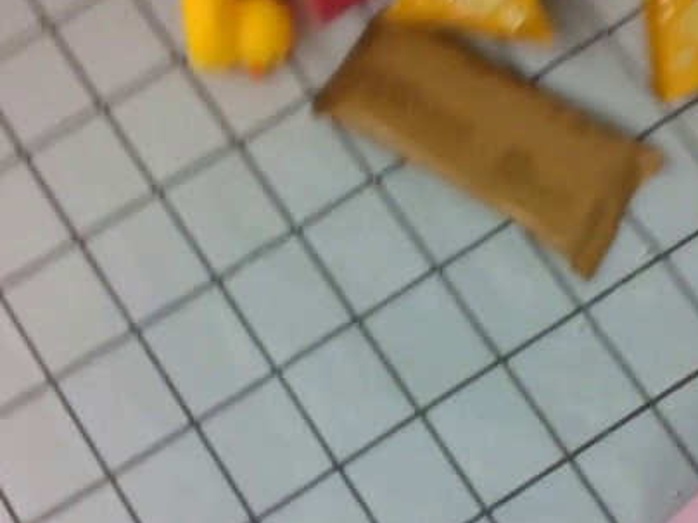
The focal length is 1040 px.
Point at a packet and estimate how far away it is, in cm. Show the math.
Position in the image: (413, 88)
Edge pixels: (354, 48), (621, 214)
Span in pixels = sqrt((621 - 354)^2 + (214 - 48)^2) = 314 px
Actual span: about 13.5 cm
Distance from the camera = focal length * actual span / span in pixels = 1040 * 13.5 / 314 = 44.7 cm
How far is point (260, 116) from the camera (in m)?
0.458
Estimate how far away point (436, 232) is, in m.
0.445
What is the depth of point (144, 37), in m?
0.468
